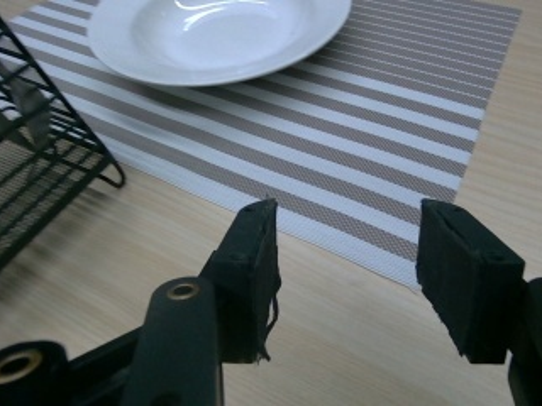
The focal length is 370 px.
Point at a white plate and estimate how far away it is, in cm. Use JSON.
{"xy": [175, 43], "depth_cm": 31.7}
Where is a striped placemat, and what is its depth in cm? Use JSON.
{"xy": [339, 136], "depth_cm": 25.4}
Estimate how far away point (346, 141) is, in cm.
25.1
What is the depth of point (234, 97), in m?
0.28
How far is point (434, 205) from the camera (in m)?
0.10
